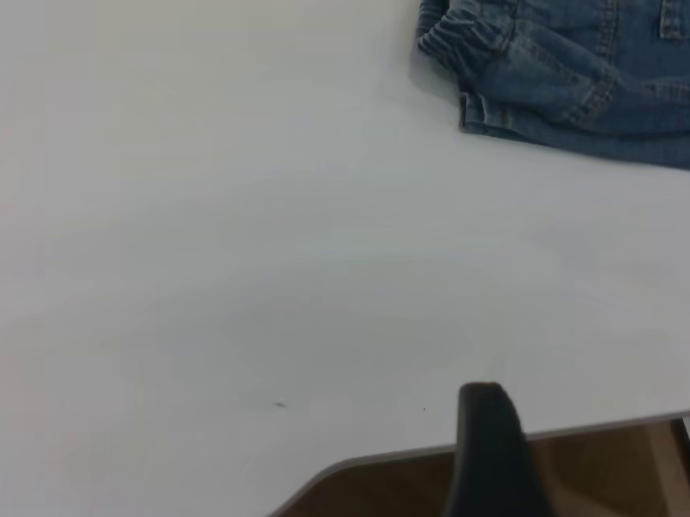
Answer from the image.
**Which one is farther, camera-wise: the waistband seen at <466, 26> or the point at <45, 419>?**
the waistband seen at <466, 26>

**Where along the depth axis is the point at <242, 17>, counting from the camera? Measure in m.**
around 0.566 m

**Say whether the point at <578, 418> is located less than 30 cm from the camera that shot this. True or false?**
false

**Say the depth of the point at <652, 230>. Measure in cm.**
around 47.8 cm

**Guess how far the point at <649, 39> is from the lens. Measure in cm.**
around 50.4 cm

